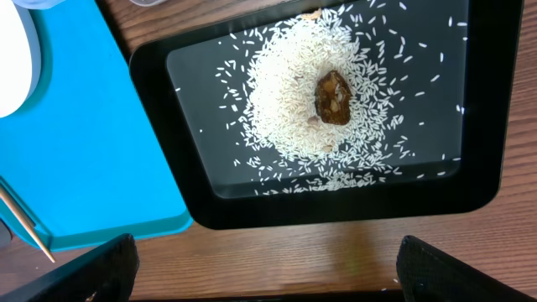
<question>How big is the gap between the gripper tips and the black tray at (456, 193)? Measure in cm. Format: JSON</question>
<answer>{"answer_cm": 22.4}</answer>
